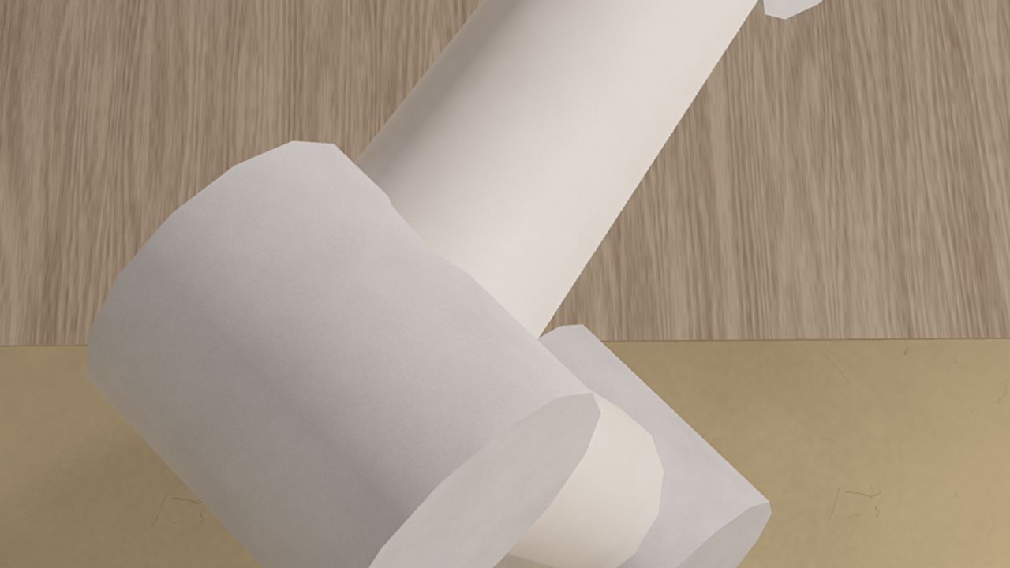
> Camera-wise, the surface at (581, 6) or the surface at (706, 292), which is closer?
The surface at (581, 6).
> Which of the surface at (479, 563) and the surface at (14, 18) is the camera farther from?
The surface at (14, 18).
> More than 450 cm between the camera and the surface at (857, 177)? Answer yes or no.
No.
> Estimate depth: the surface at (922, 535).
Roughly 104.7 cm.
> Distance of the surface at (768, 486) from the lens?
Roughly 105.7 cm.
